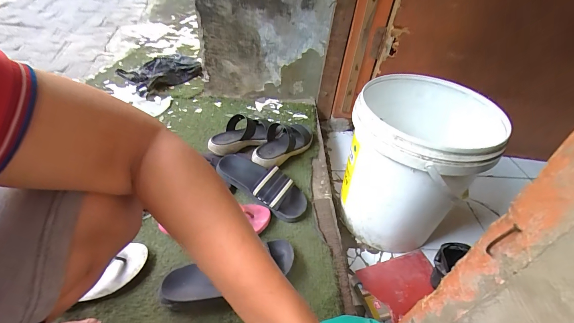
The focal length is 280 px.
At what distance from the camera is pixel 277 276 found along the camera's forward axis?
9.94 inches

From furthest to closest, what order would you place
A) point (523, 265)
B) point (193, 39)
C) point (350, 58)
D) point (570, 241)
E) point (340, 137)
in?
point (193, 39), point (340, 137), point (350, 58), point (523, 265), point (570, 241)

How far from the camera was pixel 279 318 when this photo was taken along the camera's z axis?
0.241 metres

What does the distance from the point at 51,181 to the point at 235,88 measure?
0.976m

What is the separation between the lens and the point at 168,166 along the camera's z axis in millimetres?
269

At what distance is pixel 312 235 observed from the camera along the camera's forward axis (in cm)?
67.2

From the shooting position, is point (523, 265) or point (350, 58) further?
point (350, 58)

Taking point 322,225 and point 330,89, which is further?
point 330,89

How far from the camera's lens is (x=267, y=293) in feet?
0.798

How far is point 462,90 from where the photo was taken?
70.0 cm

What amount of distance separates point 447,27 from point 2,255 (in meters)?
1.048

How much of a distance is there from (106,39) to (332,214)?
2.286 metres

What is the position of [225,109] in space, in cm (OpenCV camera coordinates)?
(-25.0, -21.0, 115.0)

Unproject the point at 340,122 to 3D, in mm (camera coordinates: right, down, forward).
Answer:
(219, -159, 1157)

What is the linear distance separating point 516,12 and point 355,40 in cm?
46.7

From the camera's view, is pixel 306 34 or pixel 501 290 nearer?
pixel 501 290

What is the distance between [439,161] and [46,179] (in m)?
0.547

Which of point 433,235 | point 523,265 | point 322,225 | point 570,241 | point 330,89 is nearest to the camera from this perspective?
point 570,241

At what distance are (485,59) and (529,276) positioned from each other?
93.6 cm

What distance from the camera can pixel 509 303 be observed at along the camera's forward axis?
0.240m

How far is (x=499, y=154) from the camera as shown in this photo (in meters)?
0.533

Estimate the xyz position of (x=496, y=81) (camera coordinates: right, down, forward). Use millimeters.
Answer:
(722, -274, 981)

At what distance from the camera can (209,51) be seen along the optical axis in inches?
45.27
